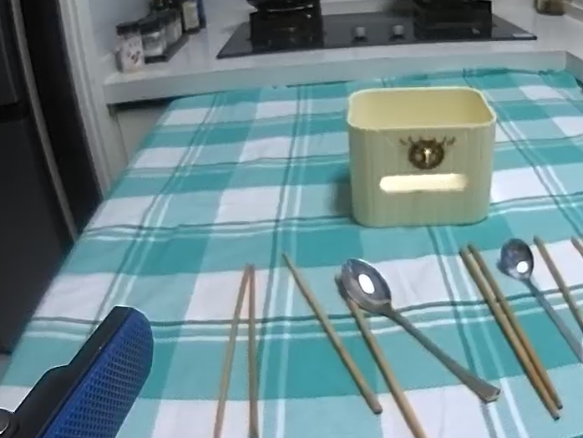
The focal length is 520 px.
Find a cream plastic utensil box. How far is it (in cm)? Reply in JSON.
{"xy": [422, 146], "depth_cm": 54.2}
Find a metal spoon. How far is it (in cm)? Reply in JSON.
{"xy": [362, 282], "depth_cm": 47.5}
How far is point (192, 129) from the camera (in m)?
0.891
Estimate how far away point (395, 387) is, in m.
0.376
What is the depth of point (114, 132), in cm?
105.5
